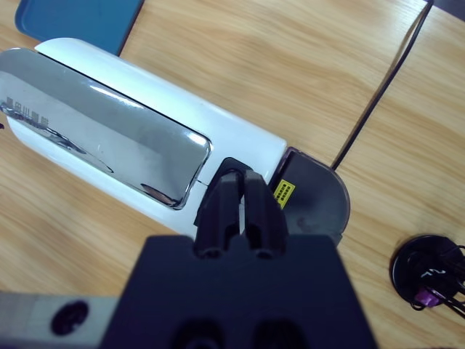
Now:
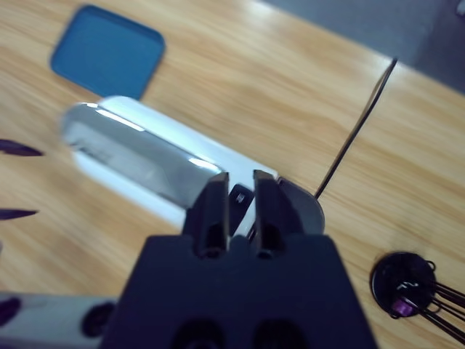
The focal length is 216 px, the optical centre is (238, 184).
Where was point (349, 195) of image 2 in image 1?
[371, 169]
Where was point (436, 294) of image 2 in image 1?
[463, 282]
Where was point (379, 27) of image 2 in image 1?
out of view
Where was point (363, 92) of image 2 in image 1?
[393, 40]
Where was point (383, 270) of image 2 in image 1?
[408, 258]
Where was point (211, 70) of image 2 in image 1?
[202, 16]
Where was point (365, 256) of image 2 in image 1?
[386, 240]
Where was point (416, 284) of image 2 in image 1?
[443, 271]
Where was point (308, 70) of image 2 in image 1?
[324, 11]
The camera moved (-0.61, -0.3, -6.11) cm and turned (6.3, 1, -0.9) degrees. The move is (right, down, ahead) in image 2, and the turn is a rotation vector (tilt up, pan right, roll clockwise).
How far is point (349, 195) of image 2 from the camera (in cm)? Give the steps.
In image 1: (371, 169)
Lens distortion: small
Without the rotation = (371, 169) rotated by (-6.3, -1, 0.9) degrees = (366, 195)
Shift in x = 366 - 349 = 17 px
Pixels from centre = 366 - 238 = 128 px
Depth = (focal length * move right - pixels from centre * move ahead) / shift = (216 * (-0.61) - 128 * (-6.11)) / 17 = (-131.76 - (-782.08)) / 17 = 650.32 / 17 = 38.3 cm
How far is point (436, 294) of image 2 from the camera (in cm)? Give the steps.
In image 1: (463, 282)
Lens distortion: too large to triangulate
Depth by eye ≈ 36.5 cm
